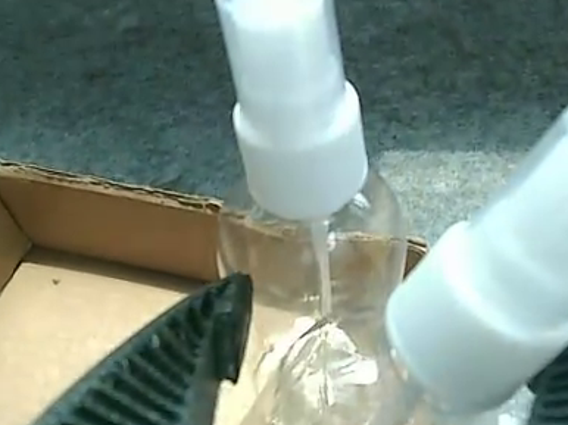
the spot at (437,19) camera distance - 31.4 cm
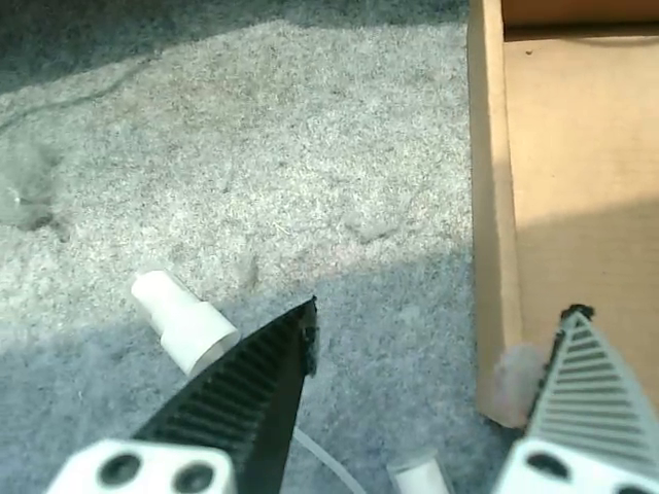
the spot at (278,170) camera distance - 18.7 cm
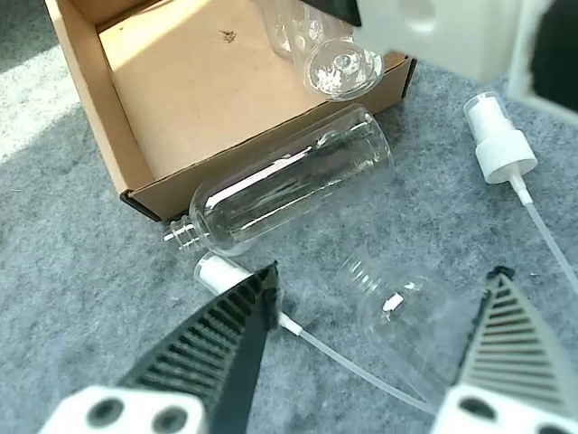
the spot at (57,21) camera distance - 22.0 cm
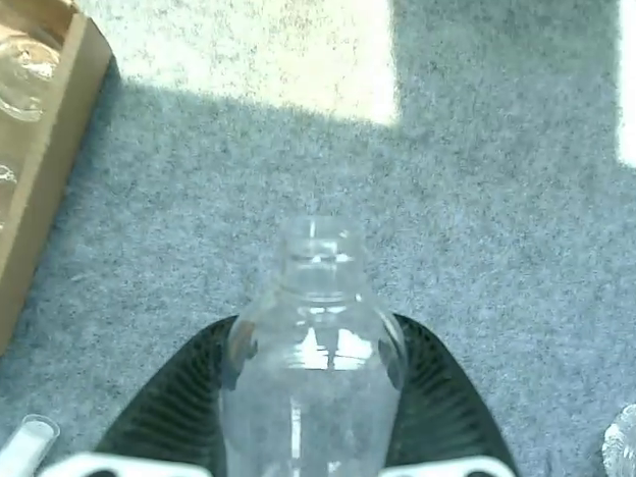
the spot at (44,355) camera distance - 22.2 cm
